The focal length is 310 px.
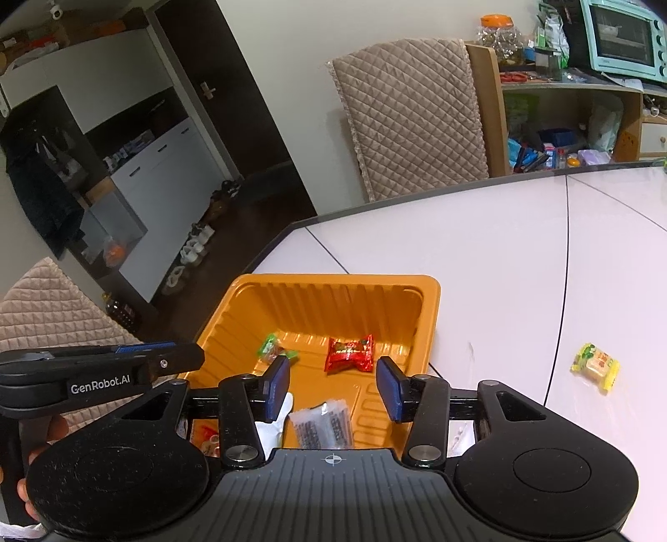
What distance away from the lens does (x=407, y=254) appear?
0.37 meters

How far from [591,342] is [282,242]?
1.435ft

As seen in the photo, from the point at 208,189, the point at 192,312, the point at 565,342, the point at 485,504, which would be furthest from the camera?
the point at 208,189

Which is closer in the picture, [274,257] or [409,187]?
[274,257]

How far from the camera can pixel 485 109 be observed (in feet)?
2.43

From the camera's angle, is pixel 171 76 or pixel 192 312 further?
pixel 171 76

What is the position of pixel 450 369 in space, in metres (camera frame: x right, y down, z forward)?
(0.102, 0.071, 0.254)

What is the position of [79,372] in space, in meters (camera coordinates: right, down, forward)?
(-0.109, 0.036, 0.096)

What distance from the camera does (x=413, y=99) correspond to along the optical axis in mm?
810

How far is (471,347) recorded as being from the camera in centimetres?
26.0

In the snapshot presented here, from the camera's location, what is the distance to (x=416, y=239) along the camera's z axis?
1.251 ft

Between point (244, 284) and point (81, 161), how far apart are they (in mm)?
2099

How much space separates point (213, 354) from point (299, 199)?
202.7cm

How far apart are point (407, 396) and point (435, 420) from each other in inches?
0.98

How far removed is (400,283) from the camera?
24.9 centimetres

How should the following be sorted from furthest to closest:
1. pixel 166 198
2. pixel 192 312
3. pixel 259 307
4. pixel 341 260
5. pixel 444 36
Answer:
pixel 166 198 > pixel 192 312 > pixel 444 36 > pixel 341 260 > pixel 259 307

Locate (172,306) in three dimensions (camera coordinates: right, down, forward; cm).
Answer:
(-107.3, 12.3, 187.1)

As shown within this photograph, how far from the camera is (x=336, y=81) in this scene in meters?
0.80

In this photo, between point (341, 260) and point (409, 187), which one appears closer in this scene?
point (341, 260)

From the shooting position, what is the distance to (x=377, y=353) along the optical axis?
0.942ft

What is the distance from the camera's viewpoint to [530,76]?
596 mm

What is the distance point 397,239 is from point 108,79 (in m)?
2.50

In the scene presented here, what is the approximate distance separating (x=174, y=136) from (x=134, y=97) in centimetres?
53.8
